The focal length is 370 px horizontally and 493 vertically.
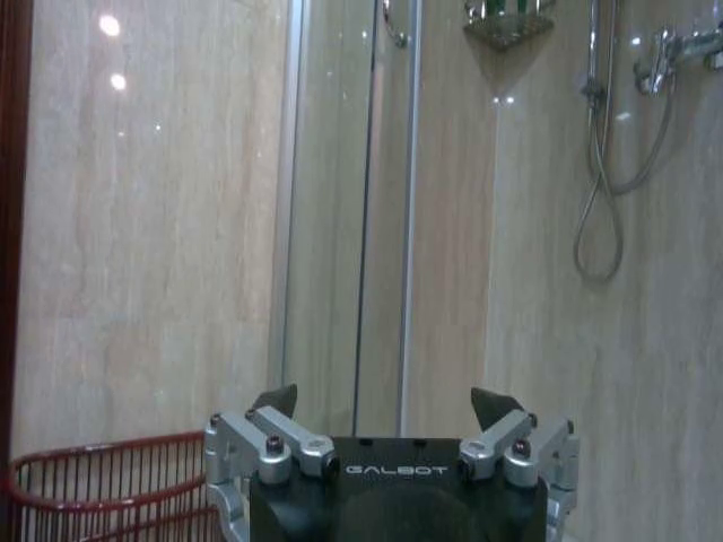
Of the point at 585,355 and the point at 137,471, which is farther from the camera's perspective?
the point at 585,355

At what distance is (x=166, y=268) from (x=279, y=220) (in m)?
0.279

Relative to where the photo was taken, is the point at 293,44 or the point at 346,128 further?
the point at 346,128

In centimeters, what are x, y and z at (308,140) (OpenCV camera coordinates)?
(-15.6, -27.4, 100.4)

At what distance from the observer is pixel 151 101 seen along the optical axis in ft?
2.710

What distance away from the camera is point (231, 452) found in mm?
159

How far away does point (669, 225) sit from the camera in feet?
3.212

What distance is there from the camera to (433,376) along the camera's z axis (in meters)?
1.292

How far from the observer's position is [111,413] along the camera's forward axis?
796 millimetres

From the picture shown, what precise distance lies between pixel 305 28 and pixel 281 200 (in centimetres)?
35.4

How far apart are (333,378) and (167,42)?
0.767m

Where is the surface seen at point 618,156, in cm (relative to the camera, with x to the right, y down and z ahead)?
(75.0, -26.3, 108.9)

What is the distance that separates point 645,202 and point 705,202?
4.94 inches

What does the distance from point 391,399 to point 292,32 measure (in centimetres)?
77.8

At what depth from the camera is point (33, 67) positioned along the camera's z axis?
722 millimetres

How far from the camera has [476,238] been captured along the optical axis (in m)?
1.391

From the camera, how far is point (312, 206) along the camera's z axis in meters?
1.016

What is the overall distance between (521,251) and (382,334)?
88.3 centimetres

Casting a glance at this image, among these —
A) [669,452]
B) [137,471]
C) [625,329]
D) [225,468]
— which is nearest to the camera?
[225,468]

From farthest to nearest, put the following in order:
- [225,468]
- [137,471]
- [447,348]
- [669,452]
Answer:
[447,348] > [669,452] > [137,471] > [225,468]

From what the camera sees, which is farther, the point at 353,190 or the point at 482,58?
the point at 482,58

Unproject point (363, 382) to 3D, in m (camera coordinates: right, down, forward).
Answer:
(-0.006, 0.143, 0.652)

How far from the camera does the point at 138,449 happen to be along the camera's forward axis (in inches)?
32.04
